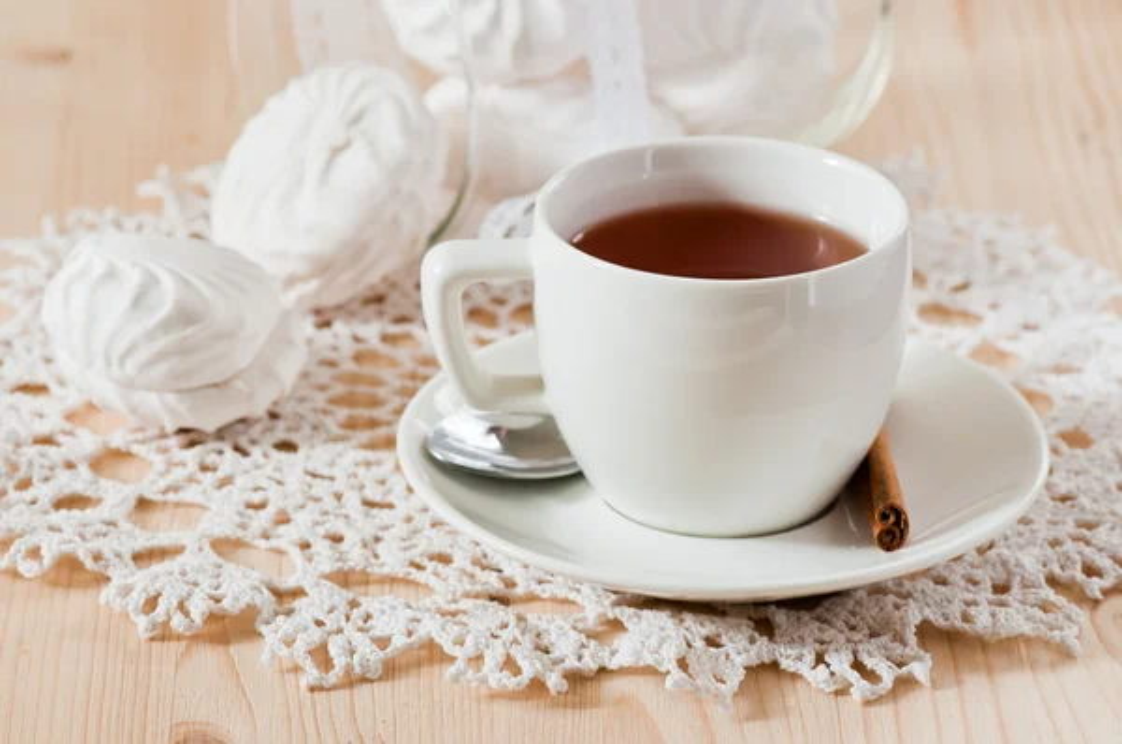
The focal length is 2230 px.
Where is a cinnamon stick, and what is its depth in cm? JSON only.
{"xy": [883, 496], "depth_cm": 48.7}
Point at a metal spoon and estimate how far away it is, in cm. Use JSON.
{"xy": [502, 445], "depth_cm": 52.2}
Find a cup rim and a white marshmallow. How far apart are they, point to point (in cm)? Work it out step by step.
Cup rim: at (722, 143), depth ≈ 52.7 cm
White marshmallow: at (171, 329), depth ≈ 55.0 cm
Offset in the image plane ≈ 14.1 cm
Depth offset = 55.0 − 52.7 = 2.3 cm
Distance = √(offset in the image plane² + depth offset²) = √(14.1² + 2.3²) = 14.3 cm
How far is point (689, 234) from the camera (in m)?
0.526
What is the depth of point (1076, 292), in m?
0.631
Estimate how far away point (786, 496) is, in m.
0.492
